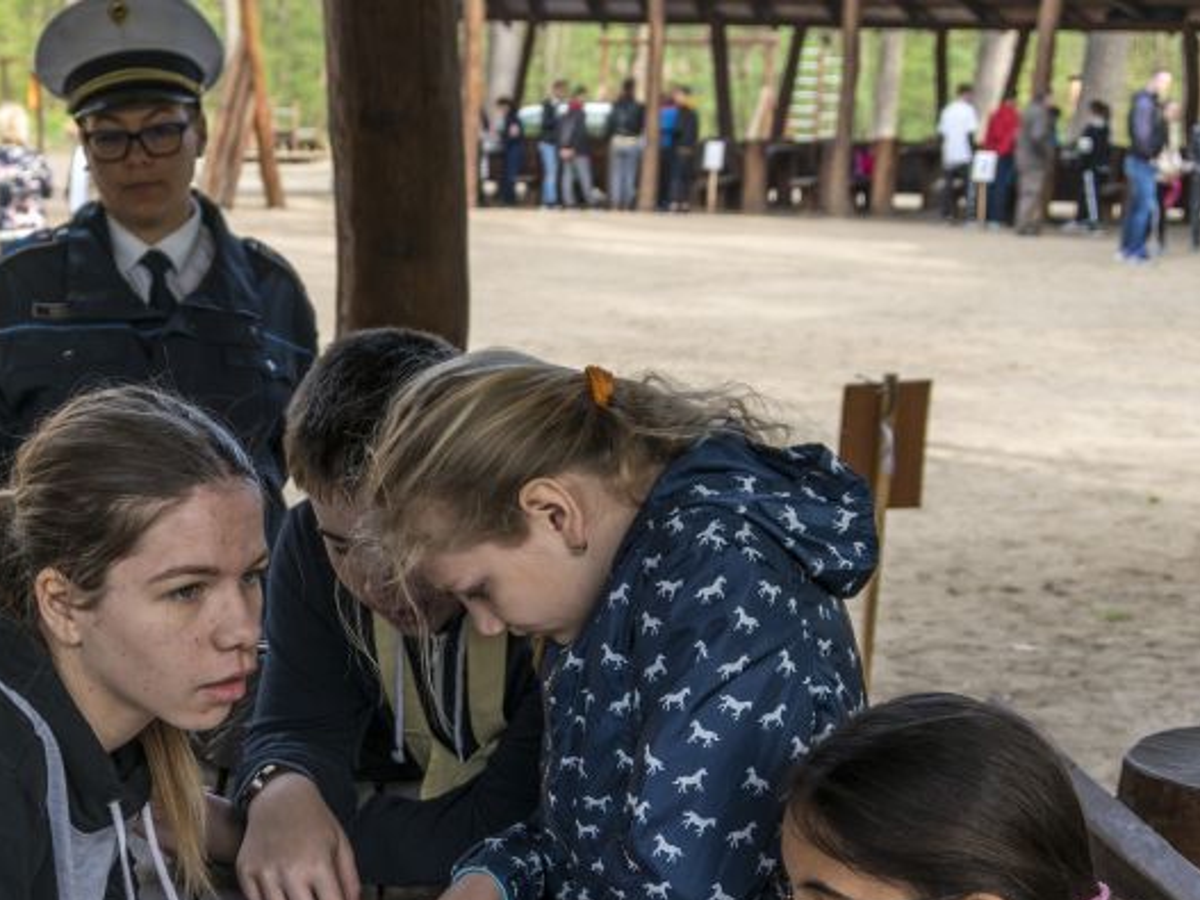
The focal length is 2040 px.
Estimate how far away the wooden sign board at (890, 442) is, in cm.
462.5
